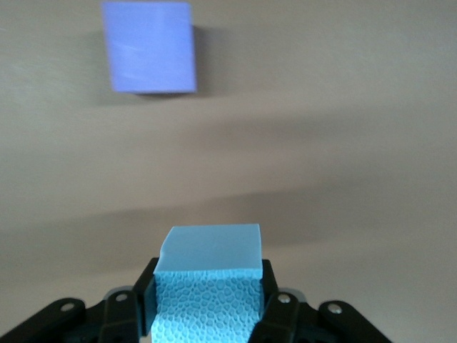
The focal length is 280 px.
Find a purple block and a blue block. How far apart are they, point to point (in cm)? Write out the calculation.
Purple block: pixel (148, 46), depth: about 19.8 cm
Blue block: pixel (208, 275), depth: about 13.3 cm
Difference across the image: about 14.9 cm
Depth difference = 19.8 - 13.3 = 6.5 cm
Straight-line distance = sqrt(difference across the image^2 + depth difference^2) = sqrt(14.9^2 + 6.5^2) = 16.3 cm
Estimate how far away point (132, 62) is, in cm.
20.0
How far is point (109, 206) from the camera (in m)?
0.284
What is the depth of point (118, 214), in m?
0.287
